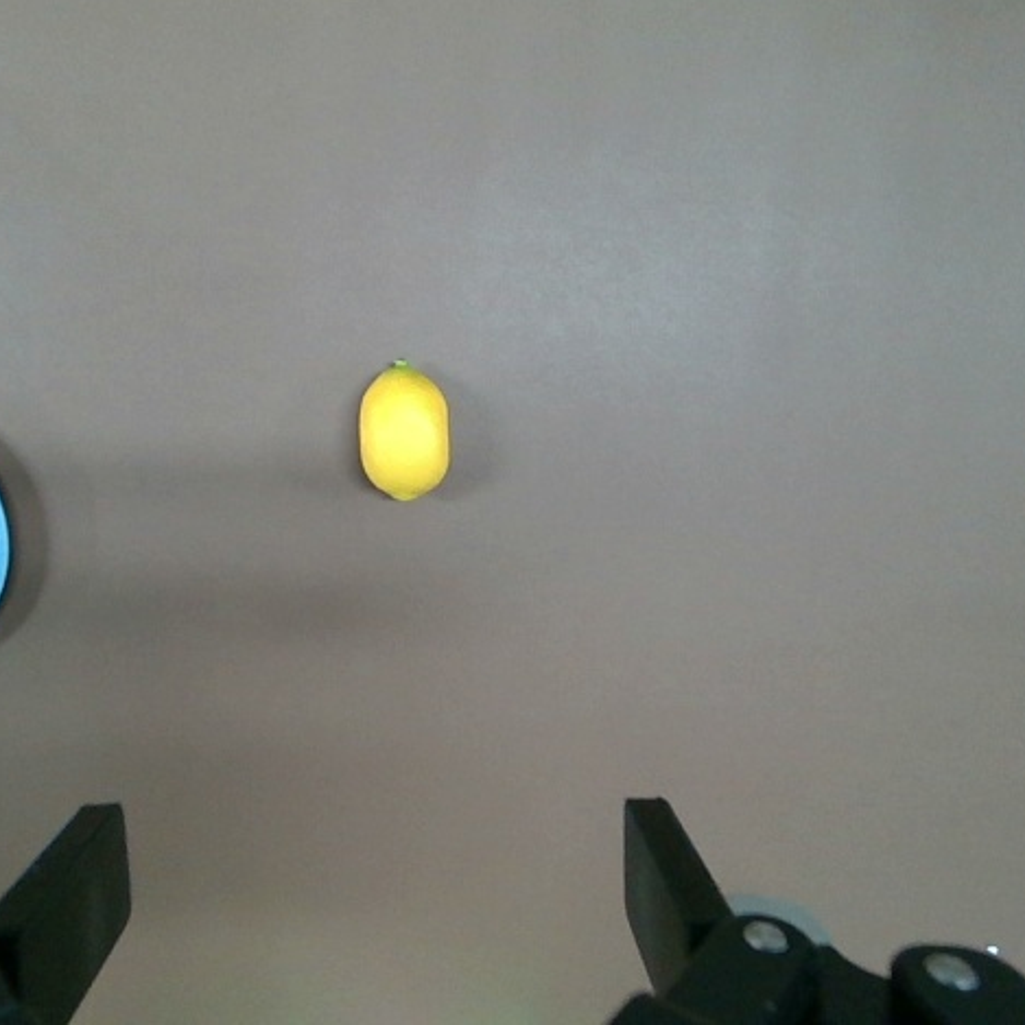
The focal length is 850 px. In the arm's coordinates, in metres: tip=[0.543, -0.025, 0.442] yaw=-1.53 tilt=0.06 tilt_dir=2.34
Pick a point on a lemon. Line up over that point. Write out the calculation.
Lemon: at (401, 407)
Going straight down, the gripper lands at: (440, 489)
Gap right in the image ≈ -0.023 m
Gap up in the image ≈ 0.062 m
Image right, in the arm's axes = (cos(yaw), sin(yaw)) = (cos(-1.53), sin(-1.53)) = (0.041, -0.999)
Image up, in the arm's axes = (-sin(yaw), cos(yaw)) = (0.999, 0.041)
Move = gap right × image right + gap up × image up = -0.023 × (0.041, -0.999) + 0.062 × (0.999, 0.041) = (0.061, 0.026) m
New position = tip + move = (0.543, -0.025) + (0.061, 0.026) = (0.604, 0.001) m
Length of the move = √(0.061² + 0.026²) = 0.066 m
Lined up to begin with (within 0.02 m)? 0.066 ≥ 0.02, so no
